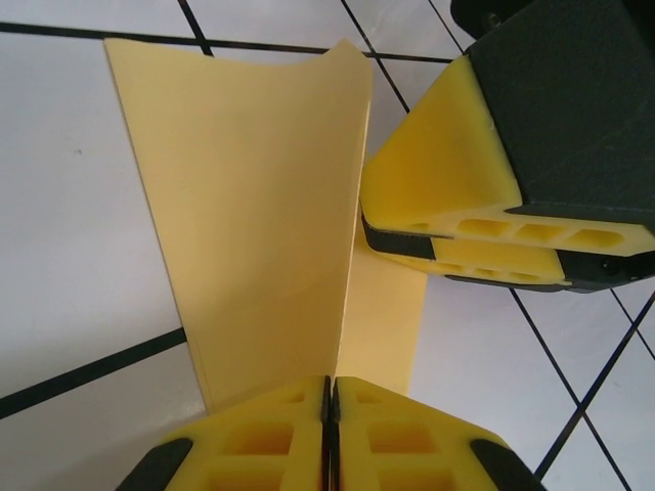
the sheet seen at [257, 205] horizontal side vs hand ... Left.
sensor-to-sheet seen at [257, 205] distance ... 13 cm.
